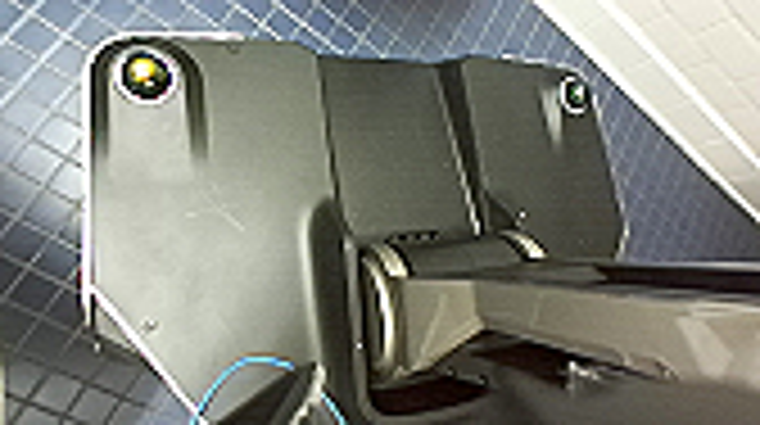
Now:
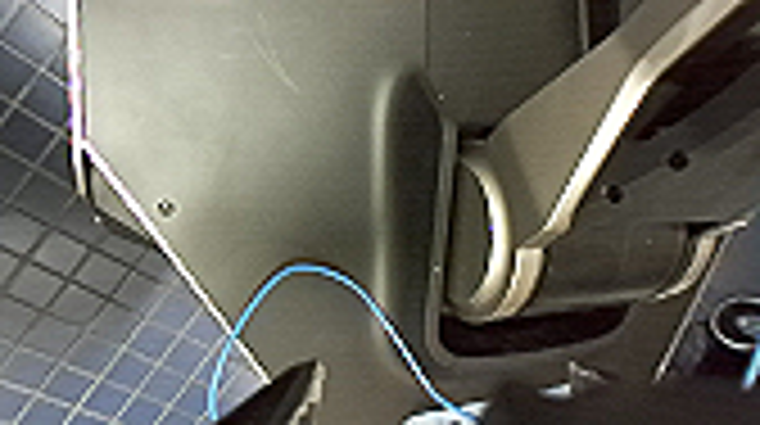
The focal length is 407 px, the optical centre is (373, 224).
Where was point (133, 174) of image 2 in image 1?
[127, 304]
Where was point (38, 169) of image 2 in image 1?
[43, 319]
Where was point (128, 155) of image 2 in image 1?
[122, 291]
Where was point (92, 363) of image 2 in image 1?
out of view
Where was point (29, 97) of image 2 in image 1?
[41, 260]
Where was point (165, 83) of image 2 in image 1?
[148, 238]
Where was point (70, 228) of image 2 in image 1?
[68, 367]
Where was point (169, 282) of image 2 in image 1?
[157, 406]
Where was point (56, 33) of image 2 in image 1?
[65, 208]
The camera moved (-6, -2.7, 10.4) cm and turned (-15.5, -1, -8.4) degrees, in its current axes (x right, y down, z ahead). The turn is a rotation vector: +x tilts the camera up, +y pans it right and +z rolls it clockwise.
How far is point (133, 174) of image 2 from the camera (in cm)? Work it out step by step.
Same point in image 1: (127, 304)
Lens distortion: small
Corrected for the turn = (127, 304) rotated by (15.5, 1, 8.4) degrees = (137, 157)
Disparity in y = 157 - 174 = -17 px
Pixels from centre = 157 - 224 = -67 px
Depth = (focal length · move down - pixels from centre · move ahead) / disparity = (407 · (-2.7) - (-67) · 10.4) / (-17) = (-1098.9 - (-696.8)) / (-17) = -402.1 / (-17) = 23.7 cm
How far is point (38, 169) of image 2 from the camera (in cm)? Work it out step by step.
Same point in image 1: (43, 319)
Lens distortion: small
Corrected for the turn = (43, 319) rotated by (15.5, 1, 8.4) degrees = (56, 160)
Disparity in x = 56 - 38 = 18 px
Pixels from centre = 56 - 373 = -317 px
Depth = (focal length · move right - pixels from centre · move ahead) / disparity = (407 · (-6) - (-317) · 10.4) / 18 = (-2442 - (-3296.8)) / 18 = 854.8 / 18 = 47.5 cm
